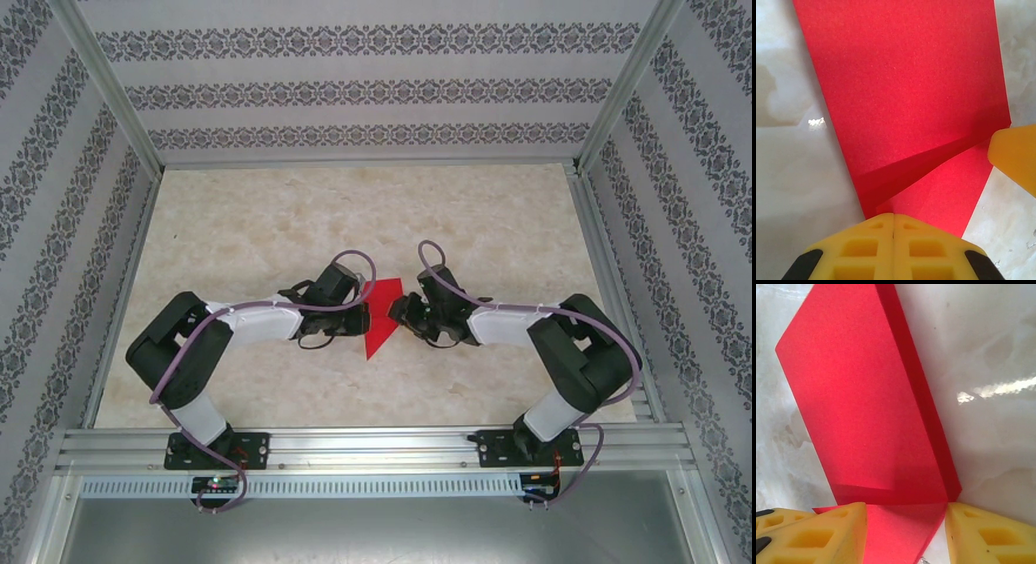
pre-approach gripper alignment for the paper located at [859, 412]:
left by 2.2 centimetres, up by 3.2 centimetres
